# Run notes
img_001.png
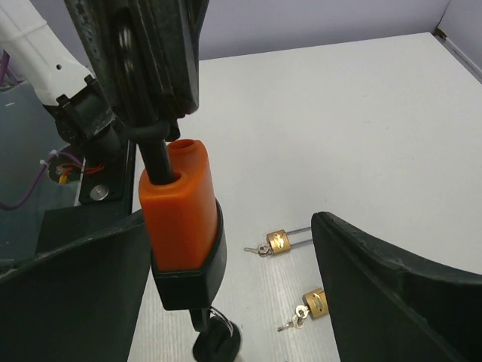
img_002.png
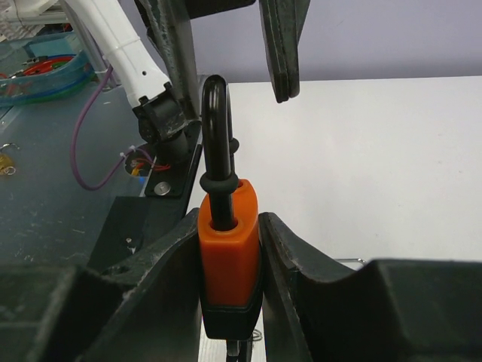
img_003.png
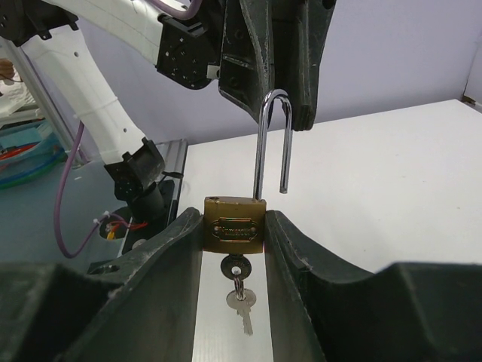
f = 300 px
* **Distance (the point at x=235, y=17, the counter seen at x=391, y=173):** 47.6cm
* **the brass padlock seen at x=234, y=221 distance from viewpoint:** 13.9cm
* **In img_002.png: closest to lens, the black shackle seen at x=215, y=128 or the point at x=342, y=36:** the black shackle seen at x=215, y=128
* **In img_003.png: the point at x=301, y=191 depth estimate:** 55.8cm
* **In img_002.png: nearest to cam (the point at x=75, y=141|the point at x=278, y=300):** the point at x=278, y=300
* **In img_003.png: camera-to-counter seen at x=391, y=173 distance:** 55.5cm
